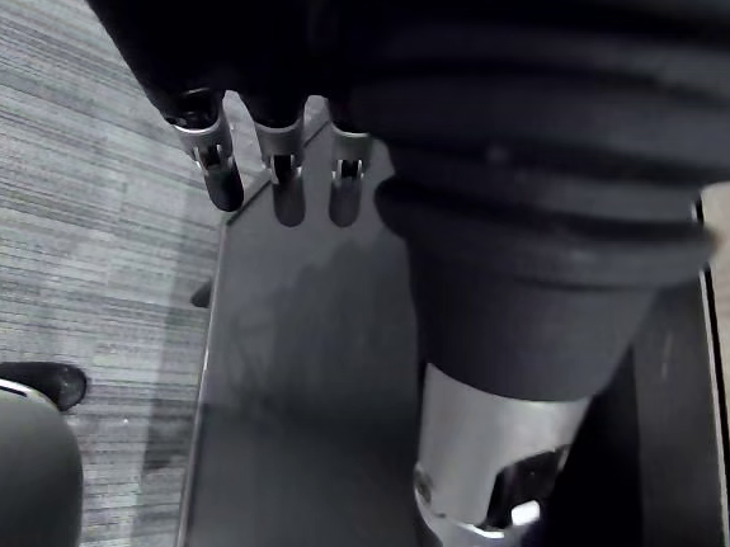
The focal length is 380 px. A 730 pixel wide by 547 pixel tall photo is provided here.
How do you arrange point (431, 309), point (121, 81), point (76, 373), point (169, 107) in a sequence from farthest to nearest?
point (121, 81)
point (76, 373)
point (169, 107)
point (431, 309)

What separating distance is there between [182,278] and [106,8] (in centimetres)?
59.2

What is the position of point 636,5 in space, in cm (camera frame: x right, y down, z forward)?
(2.6, -2.6, 3.7)

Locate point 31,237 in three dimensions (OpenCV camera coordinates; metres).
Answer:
(-0.440, -0.047, 0.498)

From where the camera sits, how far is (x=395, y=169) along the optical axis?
6.1 cm

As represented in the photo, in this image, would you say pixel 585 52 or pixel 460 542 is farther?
pixel 460 542

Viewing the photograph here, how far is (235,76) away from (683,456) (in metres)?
0.11

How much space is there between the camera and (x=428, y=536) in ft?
0.27

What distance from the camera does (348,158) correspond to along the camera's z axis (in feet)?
0.47

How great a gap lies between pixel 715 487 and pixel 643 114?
0.07m

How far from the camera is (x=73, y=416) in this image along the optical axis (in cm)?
50.4

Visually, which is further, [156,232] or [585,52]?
[156,232]

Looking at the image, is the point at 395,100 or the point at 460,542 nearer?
the point at 395,100

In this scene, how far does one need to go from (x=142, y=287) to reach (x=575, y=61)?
2.085 ft

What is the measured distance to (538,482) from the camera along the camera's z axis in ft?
0.22

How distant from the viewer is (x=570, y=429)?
6.2 cm

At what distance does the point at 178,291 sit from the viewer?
59.6cm

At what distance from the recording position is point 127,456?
534mm

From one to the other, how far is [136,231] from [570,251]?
642 mm

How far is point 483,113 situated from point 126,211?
2.102ft

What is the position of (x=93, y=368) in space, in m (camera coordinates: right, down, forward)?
(-0.374, 0.131, 0.522)

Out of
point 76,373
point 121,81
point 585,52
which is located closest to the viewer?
point 585,52

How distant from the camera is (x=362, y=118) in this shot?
59 mm
